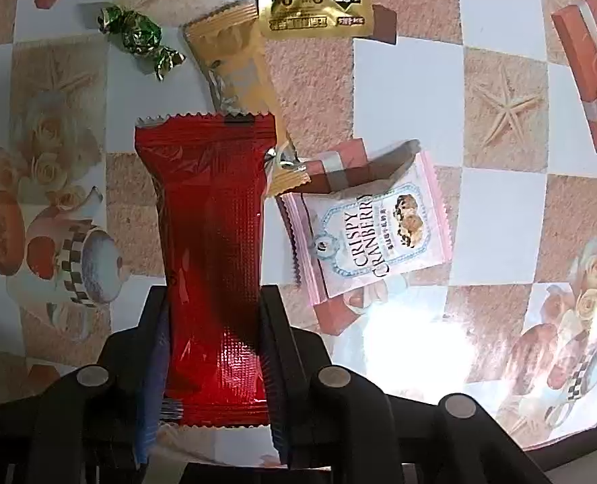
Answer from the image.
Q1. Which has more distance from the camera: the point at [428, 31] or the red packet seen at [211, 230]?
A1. Probably the point at [428, 31].

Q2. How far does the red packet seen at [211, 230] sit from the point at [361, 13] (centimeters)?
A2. roughly 14.5 centimeters

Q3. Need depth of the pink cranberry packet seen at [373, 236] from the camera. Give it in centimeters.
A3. It's about 21.1 centimeters away.

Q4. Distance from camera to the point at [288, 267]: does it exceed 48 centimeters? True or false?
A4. False

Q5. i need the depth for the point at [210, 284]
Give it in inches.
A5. Maybe 4.2 inches.

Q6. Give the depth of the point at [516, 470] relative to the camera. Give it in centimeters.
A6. Estimated at 5.9 centimeters.

